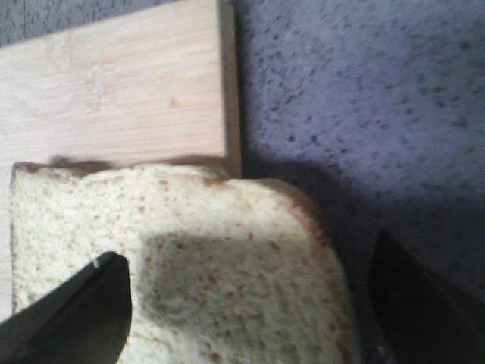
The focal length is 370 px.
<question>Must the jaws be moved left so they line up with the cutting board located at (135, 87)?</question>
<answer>yes</answer>
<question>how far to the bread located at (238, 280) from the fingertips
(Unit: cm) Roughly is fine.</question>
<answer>Distance is 1 cm.</answer>
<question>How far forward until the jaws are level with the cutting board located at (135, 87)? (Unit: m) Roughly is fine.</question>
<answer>Estimated 0.07 m.</answer>
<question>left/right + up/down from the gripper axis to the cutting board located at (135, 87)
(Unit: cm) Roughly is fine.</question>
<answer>The gripper should go 5 cm to the left and 5 cm up.</answer>
